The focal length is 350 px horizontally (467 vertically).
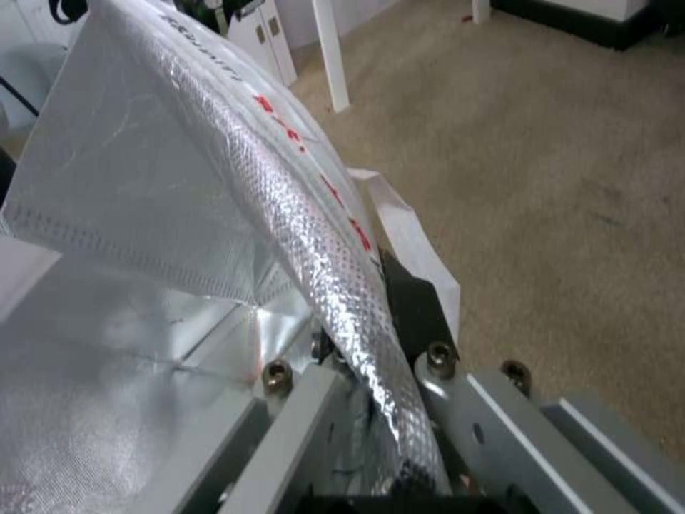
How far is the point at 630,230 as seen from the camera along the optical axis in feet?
1.875

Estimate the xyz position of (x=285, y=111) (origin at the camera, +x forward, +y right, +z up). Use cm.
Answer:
(14.5, -2.4, 4.8)

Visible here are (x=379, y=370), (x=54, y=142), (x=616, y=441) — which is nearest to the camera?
(x=616, y=441)

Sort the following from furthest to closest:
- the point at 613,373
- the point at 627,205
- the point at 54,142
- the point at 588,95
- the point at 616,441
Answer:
the point at 588,95, the point at 627,205, the point at 613,373, the point at 54,142, the point at 616,441

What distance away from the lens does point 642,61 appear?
77.8 cm

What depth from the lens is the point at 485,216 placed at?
2.235 ft

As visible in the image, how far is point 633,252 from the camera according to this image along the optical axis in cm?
55.1

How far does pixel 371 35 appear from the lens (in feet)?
4.368

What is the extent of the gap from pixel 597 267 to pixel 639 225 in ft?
0.331

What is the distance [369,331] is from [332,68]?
3.369ft

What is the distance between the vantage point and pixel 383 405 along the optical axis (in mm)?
88

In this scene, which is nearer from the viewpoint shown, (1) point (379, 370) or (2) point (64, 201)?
(1) point (379, 370)

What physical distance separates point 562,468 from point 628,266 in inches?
24.93

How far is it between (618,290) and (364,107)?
0.748m

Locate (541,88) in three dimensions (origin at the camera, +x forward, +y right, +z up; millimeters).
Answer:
(841, 493, 322)

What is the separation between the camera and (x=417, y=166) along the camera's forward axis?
0.825 metres

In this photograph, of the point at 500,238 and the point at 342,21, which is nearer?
the point at 500,238

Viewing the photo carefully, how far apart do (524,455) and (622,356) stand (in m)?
0.538

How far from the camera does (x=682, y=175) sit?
597 mm

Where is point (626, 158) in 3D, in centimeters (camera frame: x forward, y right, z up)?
(65.4, 54.6, 15.0)

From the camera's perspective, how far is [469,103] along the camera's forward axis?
35.30 inches

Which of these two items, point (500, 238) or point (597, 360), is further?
point (500, 238)

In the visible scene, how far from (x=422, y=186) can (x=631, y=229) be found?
0.379 m
